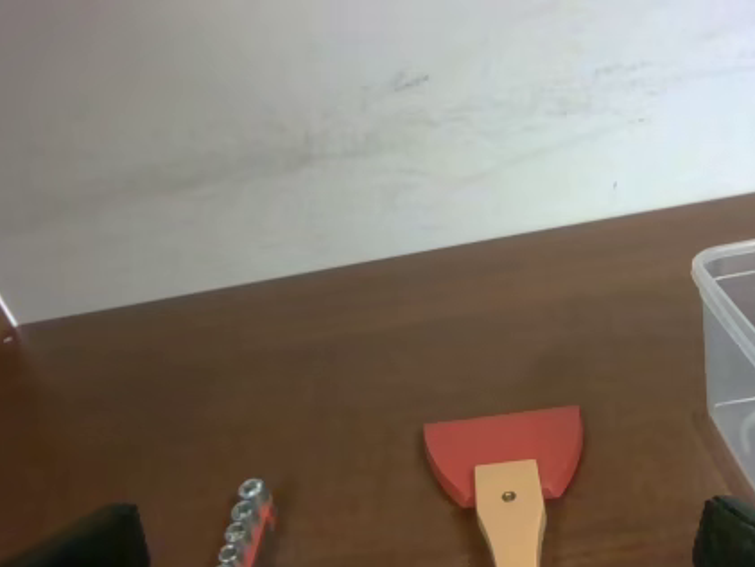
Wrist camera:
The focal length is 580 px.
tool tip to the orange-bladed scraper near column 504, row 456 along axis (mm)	193
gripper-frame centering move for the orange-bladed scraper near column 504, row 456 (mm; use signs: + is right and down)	[45, 140]
